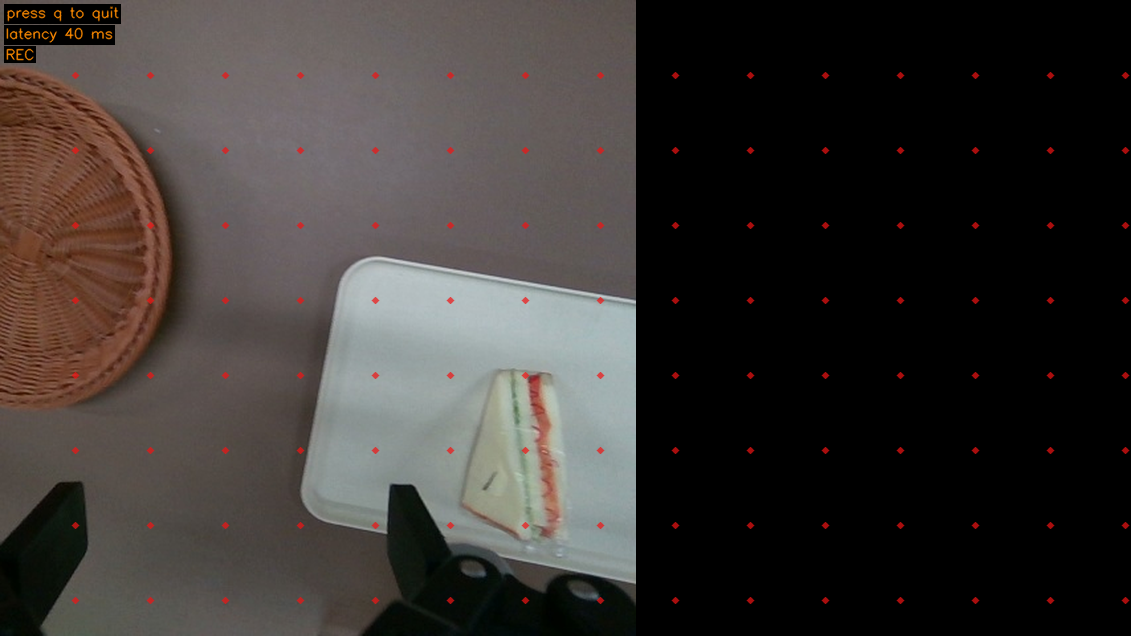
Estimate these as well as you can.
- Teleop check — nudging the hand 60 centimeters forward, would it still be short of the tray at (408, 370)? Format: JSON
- {"answer": false}
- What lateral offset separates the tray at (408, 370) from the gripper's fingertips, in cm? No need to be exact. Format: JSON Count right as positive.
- {"right_cm": 14}
